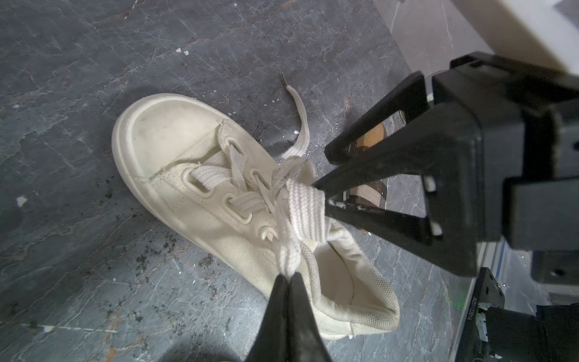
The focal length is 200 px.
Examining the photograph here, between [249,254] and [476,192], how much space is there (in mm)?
135

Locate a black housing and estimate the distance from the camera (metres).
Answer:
[516,335], 0.297 metres

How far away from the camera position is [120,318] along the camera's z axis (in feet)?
0.473

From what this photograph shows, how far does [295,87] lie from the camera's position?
0.275 metres

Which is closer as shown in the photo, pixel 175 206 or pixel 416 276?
pixel 175 206

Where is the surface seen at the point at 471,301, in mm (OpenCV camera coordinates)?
(309, 192, 354)

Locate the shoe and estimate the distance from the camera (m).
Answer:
(175, 150), 0.158 m

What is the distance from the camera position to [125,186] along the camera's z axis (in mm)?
161

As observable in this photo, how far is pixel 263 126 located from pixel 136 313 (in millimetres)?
190

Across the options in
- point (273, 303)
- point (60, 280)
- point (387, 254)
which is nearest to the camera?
point (273, 303)

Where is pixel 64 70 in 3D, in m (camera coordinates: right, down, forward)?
(-0.180, -0.083, 0.158)

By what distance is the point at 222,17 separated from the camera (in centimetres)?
24.1

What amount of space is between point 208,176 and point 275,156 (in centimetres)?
9.1

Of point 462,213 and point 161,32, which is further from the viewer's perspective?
point 161,32

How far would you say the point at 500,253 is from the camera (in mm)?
446

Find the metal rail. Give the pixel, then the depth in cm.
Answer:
(491,254), 42.7 cm

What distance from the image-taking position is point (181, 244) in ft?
0.561

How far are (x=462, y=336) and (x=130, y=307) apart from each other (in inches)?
17.21

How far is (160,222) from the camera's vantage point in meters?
0.167

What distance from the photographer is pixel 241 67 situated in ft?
0.782
